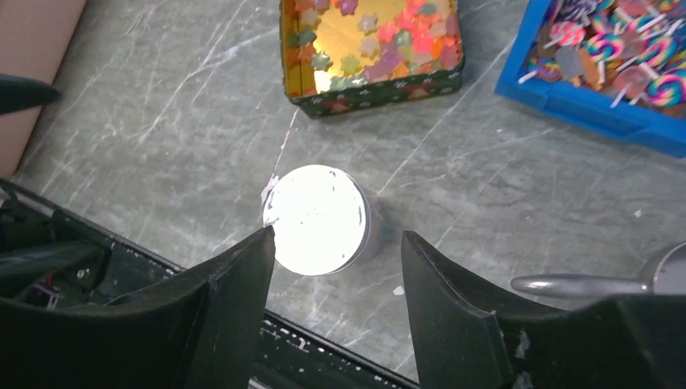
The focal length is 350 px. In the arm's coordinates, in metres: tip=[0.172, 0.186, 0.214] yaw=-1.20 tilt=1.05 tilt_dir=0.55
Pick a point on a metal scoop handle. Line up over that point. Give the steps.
Metal scoop handle: at (582, 284)
Spot straight below the gripper: (405, 242)
Gap right in the picture ≈ 0.140 m
Gap up in the picture ≈ -0.033 m
Picture right, in the arm's axes = (cos(yaw), sin(yaw)) = (cos(-1.20), sin(-1.20)) = (0.362, -0.932)
Picture up, in the arm's axes = (-sin(yaw), cos(yaw)) = (0.932, 0.362)
Move = gap right × picture right + gap up × picture up = 0.140 × (0.362, -0.932) + (-0.033) × (0.932, 0.362) = (0.020, -0.142) m
Target = tip + move = (0.172, 0.186) + (0.020, -0.142) = (0.192, 0.044) m
Length of the move = √(0.020² + (-0.142)²) = 0.143 m
Lined up already (within 0.02 m)? 0.143 ≥ 0.02, so no
